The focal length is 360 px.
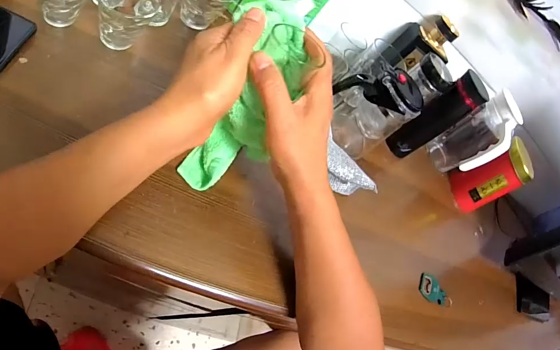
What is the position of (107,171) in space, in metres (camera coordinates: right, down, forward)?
(-0.134, -0.001, 0.256)

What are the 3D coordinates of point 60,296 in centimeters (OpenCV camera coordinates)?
(-64.1, 39.2, 87.9)

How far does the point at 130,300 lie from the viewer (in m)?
0.929

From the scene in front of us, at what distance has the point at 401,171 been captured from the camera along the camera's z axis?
0.675 metres

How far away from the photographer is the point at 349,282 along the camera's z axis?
0.351 meters

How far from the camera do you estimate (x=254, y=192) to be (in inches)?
16.96

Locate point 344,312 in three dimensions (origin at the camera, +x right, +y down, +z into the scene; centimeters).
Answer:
(7.2, 14.2, 34.8)

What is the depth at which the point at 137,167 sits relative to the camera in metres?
0.273

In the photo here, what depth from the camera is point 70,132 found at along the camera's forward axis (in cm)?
32.3

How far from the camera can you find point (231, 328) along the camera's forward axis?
118.5 cm

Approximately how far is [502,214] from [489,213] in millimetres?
98

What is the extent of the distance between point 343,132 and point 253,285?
0.356m

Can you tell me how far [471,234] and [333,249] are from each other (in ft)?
1.863

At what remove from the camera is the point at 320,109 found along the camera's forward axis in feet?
1.082

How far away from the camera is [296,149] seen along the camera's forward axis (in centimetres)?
32.3
